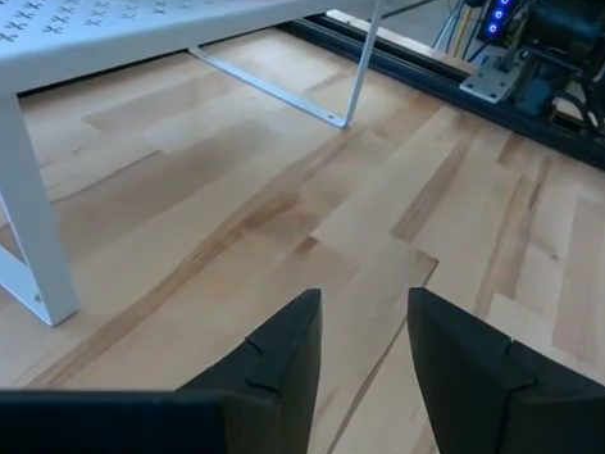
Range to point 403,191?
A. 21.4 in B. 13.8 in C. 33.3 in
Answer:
B. 13.8 in
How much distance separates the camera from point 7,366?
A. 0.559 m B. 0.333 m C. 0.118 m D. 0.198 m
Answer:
D. 0.198 m
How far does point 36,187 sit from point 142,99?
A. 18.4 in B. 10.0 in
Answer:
B. 10.0 in
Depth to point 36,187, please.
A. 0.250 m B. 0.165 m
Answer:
B. 0.165 m
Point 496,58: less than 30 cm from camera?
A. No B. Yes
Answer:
A. No
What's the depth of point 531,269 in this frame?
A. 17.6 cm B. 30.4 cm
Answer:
B. 30.4 cm
